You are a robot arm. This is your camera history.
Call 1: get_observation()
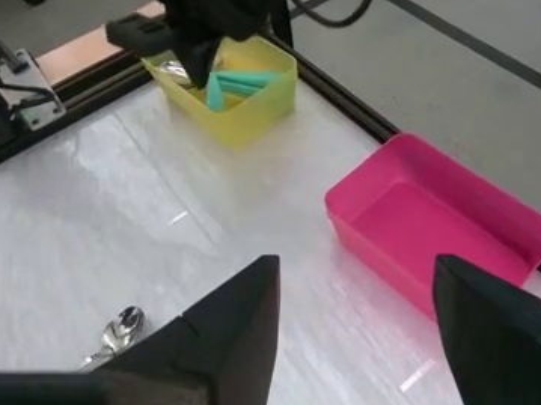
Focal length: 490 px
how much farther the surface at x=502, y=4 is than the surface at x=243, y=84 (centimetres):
141.9
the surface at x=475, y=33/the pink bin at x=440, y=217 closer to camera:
pink bin at x=440, y=217
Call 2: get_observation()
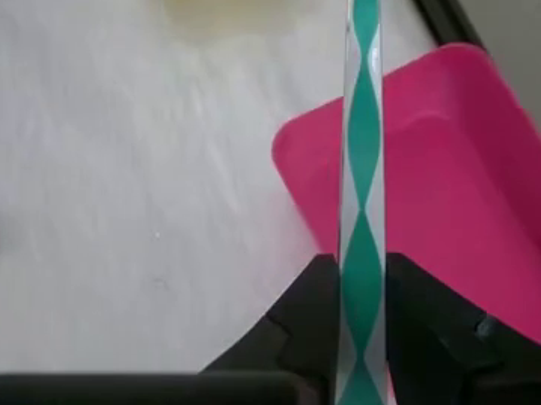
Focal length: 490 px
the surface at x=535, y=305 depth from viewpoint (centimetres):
27.4
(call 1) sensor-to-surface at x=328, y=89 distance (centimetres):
62.8
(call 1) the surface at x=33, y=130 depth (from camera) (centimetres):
66.2
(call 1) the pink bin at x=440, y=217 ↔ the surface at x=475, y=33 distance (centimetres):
176.0
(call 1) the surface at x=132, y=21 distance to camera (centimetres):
44.2
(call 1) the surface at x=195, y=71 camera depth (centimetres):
51.6
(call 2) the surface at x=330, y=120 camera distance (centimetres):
26.5
